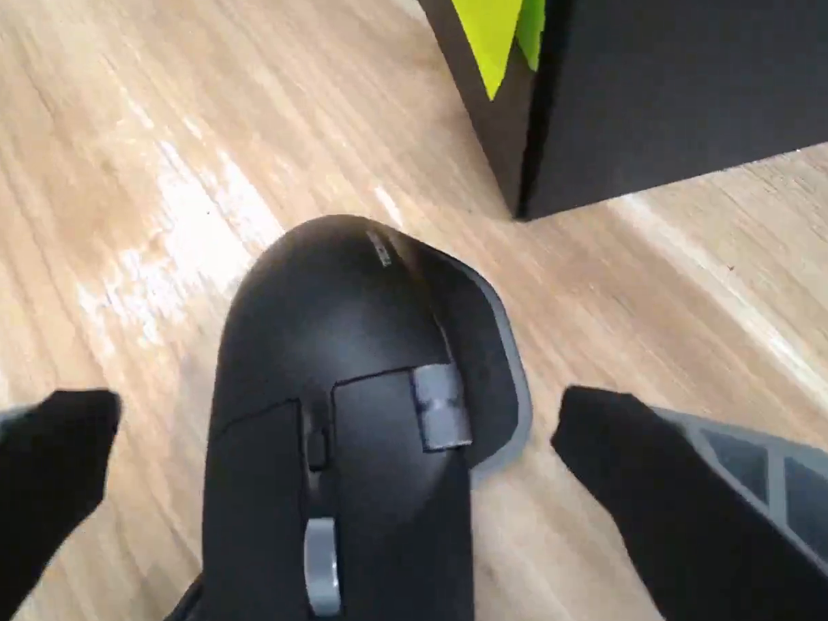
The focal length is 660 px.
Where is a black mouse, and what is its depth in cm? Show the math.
Pixel: (369, 375)
Edge pixels: (208, 442), (469, 486)
Apparent size = sqrt((469 - 208)**2 + (486 - 442)**2) = 265 px
Real size ~ 5.7 cm
Distance from the camera = focal length * real size / apparent size = 660 * 5.7 / 265 = 14.2 cm
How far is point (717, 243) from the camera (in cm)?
19.3
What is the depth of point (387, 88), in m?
0.24
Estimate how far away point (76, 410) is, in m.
0.10
